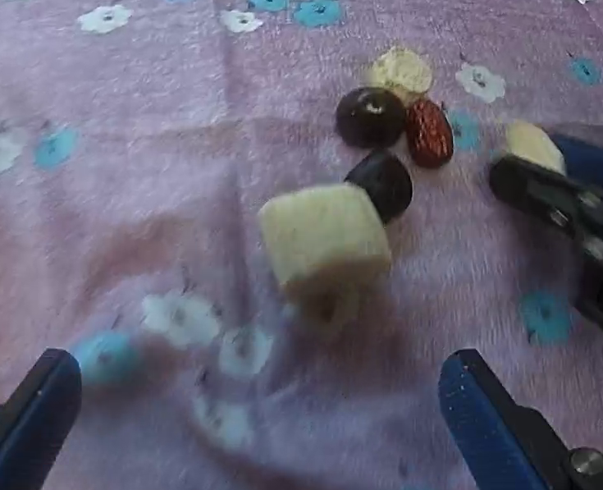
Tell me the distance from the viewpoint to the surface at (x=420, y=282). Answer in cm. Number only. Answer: 18
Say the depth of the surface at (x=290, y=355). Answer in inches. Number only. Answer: 6
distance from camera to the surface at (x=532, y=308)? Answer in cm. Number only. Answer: 18
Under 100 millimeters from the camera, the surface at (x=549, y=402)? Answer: no
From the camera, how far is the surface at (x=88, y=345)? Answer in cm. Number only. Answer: 15
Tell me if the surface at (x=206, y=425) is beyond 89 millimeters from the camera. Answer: yes
